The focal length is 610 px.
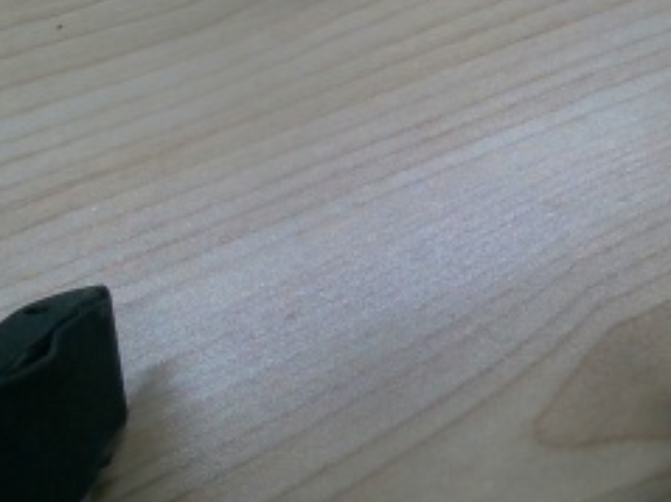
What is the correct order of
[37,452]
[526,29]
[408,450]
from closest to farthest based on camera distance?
[37,452]
[408,450]
[526,29]

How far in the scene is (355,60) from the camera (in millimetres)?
134

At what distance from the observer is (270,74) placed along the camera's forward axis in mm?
132

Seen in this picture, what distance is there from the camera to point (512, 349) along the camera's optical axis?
10.2cm

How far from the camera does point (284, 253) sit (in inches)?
4.38

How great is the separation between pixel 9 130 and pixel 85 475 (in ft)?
0.263

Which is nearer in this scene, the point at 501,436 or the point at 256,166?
the point at 501,436

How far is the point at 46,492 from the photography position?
70 mm

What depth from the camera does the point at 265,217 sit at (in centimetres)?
11.5

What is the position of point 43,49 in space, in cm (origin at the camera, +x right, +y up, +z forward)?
(-6.4, 4.4, 13.7)

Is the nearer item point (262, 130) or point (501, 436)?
point (501, 436)

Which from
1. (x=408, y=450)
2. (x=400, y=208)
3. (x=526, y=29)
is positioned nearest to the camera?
(x=408, y=450)

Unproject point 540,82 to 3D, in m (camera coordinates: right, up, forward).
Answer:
(0.044, 0.036, 0.130)

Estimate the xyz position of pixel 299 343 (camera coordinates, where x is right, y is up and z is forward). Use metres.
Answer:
(-0.006, -0.016, 0.103)

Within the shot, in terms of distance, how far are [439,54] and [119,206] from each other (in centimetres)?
7.4

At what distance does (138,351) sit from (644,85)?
115 millimetres

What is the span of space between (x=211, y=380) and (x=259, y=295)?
1.7cm

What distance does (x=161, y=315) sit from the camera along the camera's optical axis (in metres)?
0.106

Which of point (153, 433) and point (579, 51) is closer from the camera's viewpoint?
point (153, 433)

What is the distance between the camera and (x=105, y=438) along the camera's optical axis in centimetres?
8.9

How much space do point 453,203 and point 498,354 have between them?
3.1 cm

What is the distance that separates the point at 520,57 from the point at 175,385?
99 millimetres

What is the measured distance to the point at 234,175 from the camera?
0.393ft
